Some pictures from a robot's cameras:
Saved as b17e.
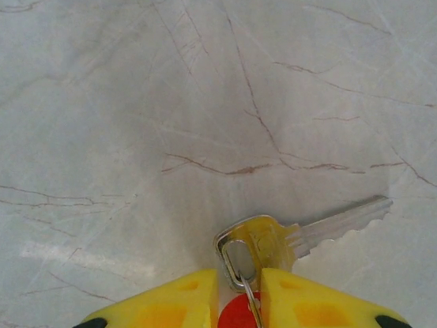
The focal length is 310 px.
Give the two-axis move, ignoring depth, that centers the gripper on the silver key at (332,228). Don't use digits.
Right by one inch, up by one inch.
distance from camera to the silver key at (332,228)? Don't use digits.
Four inches.
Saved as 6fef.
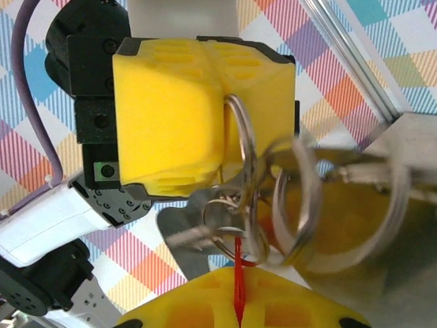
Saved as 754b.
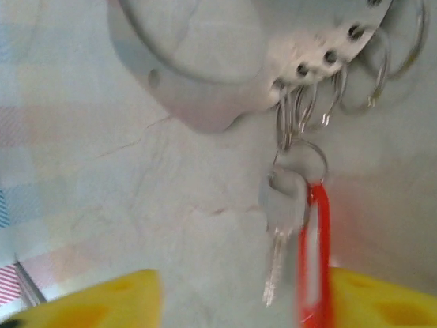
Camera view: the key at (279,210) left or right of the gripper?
Right.
